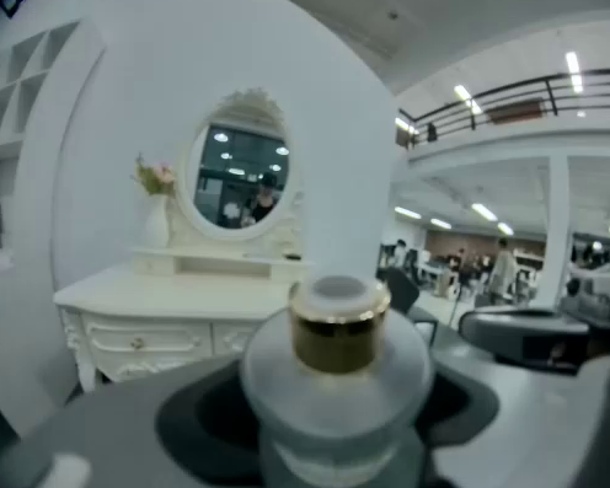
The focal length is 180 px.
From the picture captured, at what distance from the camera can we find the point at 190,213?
28.80 inches

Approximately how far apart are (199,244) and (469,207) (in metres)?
5.306

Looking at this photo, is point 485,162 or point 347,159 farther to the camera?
point 485,162

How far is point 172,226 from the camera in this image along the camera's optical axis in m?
0.713

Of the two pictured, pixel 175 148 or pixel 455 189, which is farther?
pixel 455 189

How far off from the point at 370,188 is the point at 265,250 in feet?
2.367

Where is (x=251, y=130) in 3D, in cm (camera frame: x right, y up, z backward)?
(-25.9, 52.8, -80.4)

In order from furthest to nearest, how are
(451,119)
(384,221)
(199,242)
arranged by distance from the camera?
(451,119), (384,221), (199,242)

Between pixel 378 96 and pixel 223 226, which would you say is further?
pixel 378 96

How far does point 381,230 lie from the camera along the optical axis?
3.728 feet

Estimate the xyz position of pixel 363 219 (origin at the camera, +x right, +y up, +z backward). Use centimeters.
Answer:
(34.8, 15.2, -107.6)

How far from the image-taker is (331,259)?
1.027m

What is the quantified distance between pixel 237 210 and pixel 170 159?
0.369 metres

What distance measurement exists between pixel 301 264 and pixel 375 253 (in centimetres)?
58.8

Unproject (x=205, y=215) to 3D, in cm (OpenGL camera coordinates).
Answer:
(-44.3, 12.9, -79.8)

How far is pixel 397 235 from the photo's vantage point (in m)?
4.789

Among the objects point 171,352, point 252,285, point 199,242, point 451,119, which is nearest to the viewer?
point 171,352

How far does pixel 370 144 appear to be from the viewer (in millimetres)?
1035

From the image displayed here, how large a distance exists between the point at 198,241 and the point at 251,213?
264 mm

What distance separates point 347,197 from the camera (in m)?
1.020

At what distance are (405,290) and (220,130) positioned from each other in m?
1.587

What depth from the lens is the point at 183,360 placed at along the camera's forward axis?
0.417 metres

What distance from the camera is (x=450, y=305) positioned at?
3.501 metres
